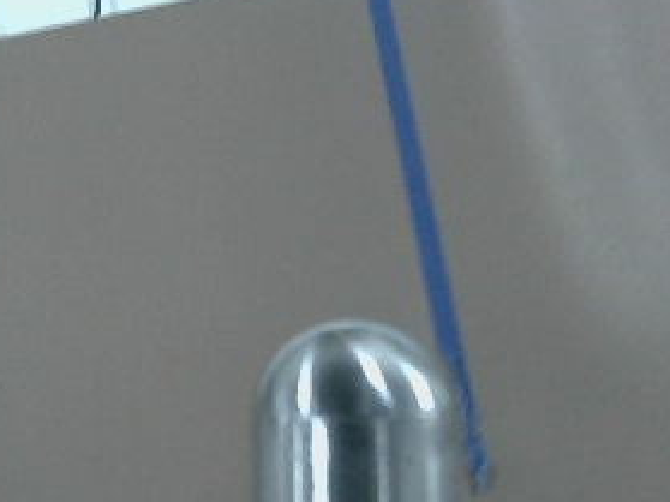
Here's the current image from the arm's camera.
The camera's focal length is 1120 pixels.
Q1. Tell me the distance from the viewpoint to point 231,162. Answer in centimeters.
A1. about 46.6 cm

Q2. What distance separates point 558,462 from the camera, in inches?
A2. about 15.9 in

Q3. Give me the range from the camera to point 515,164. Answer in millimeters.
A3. about 453 mm

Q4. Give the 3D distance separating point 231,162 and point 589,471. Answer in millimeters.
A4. about 188 mm

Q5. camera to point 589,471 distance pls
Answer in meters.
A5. about 0.400 m

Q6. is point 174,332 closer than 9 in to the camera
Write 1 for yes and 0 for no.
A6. 0

